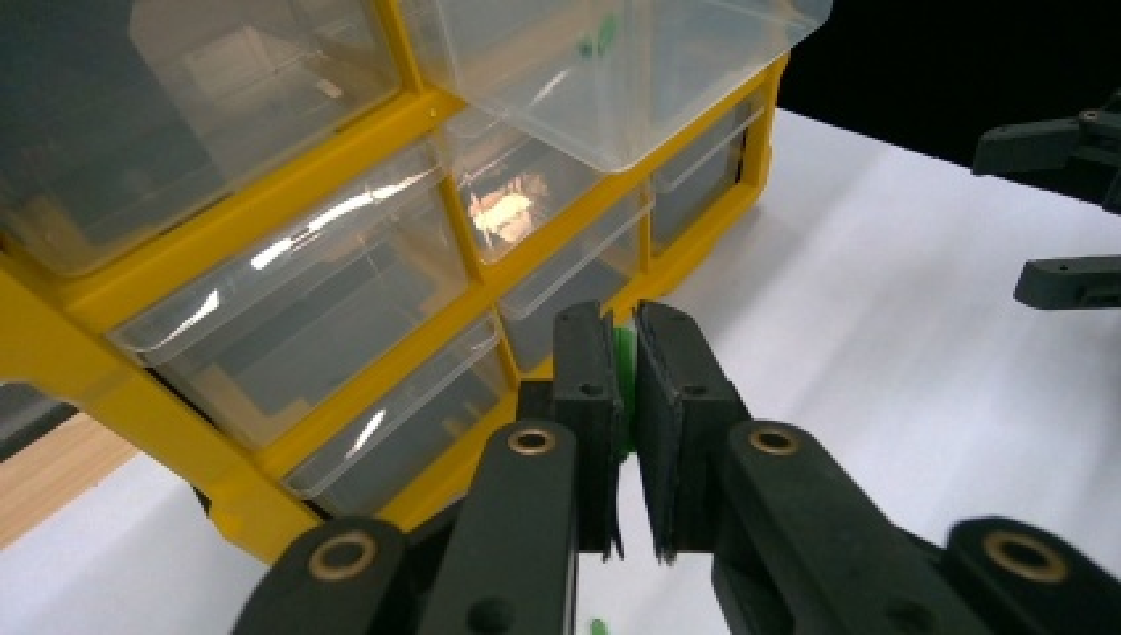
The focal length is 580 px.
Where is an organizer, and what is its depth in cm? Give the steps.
Pixel: (263, 337)
Edges: (182, 392), (445, 225)
Size in pixels = √((445 − 182)² + (392 − 225)²) = 312 px
Actual size ≈ 11.0 cm
Distance from the camera = focal length × actual size / size in pixels = 580 × 11.0 / 312 = 20.4 cm
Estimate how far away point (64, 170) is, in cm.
13.8
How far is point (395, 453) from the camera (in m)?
0.290
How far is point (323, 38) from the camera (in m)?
0.166
